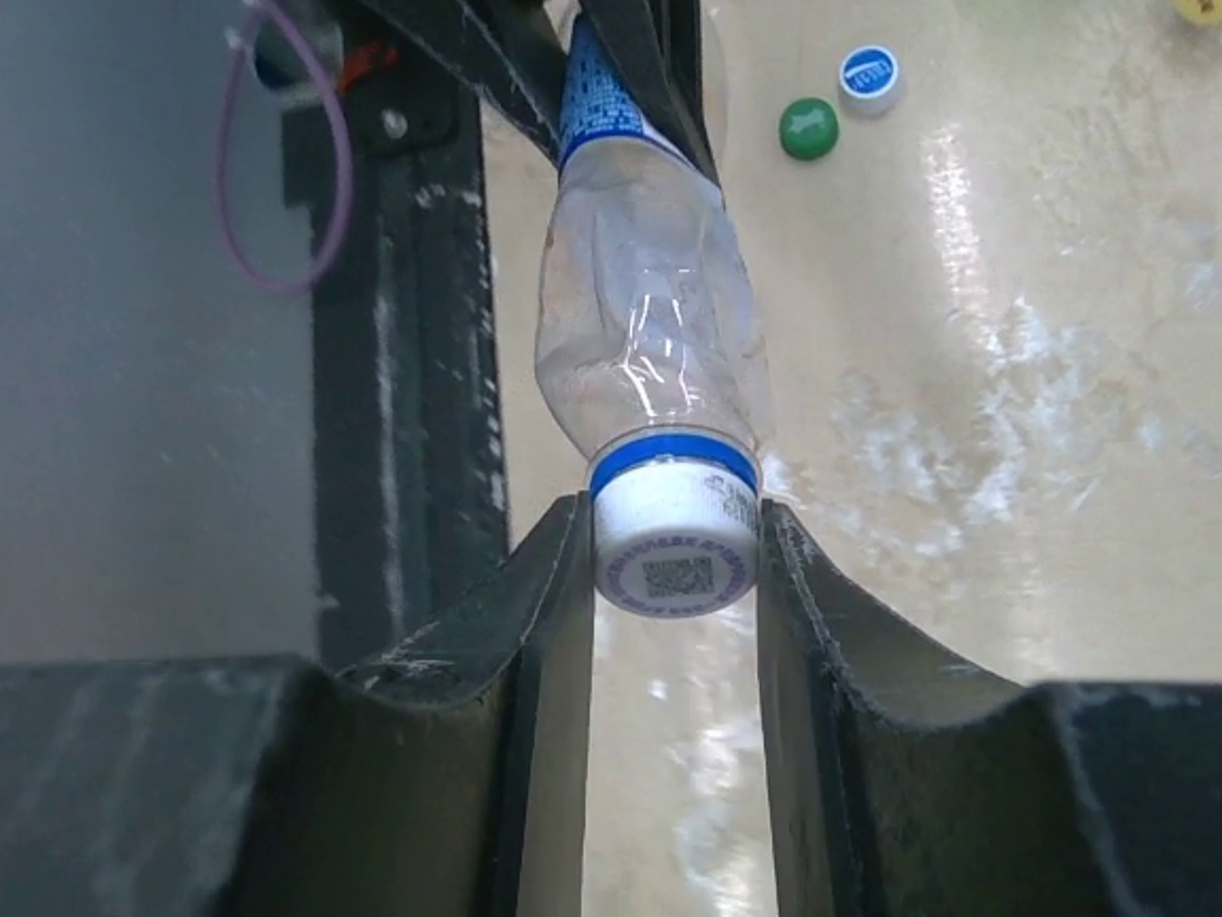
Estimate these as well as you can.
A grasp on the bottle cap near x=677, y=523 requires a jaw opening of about 0.027 meters.
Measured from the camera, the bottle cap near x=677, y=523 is 0.133 meters away.
